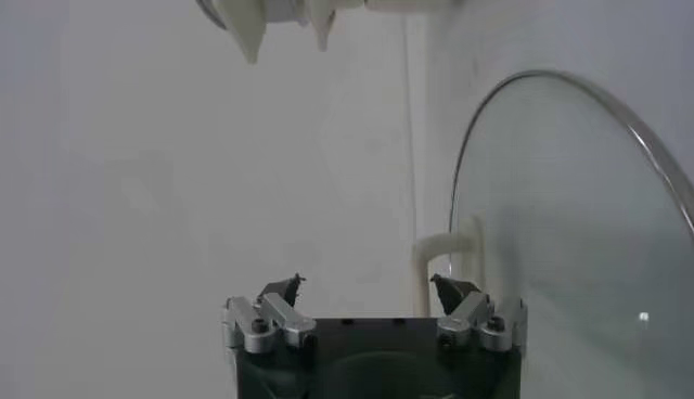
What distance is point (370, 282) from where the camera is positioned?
0.614 m

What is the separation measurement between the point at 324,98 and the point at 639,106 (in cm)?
49.2

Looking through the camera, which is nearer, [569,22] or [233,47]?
[569,22]

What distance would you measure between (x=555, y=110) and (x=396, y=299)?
47.7 centimetres

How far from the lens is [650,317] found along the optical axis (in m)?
0.144

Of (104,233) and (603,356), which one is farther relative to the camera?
(104,233)

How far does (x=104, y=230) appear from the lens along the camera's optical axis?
58.7 cm

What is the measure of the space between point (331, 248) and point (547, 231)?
430 mm

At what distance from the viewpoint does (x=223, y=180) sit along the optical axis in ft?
1.946

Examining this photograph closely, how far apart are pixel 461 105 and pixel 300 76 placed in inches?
12.95

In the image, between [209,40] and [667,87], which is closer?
[667,87]

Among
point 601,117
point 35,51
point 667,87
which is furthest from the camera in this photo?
point 35,51

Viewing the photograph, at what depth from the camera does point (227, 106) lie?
58.6 cm

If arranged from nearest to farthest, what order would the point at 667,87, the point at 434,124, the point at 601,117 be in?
the point at 667,87 → the point at 601,117 → the point at 434,124

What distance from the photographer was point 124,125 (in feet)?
1.905

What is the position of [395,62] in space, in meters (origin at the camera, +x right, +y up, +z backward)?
(0.077, 0.230, -0.592)

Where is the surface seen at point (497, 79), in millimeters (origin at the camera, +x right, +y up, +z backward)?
(110, 90, -263)

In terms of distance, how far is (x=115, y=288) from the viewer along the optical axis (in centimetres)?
59.2

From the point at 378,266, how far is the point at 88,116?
21.25 inches

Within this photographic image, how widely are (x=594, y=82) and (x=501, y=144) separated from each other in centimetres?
9.5

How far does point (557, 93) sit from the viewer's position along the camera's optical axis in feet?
0.626

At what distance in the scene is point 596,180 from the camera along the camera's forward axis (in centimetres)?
16.6

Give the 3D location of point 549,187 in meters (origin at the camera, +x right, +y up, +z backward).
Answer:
(0.116, 0.008, -0.205)
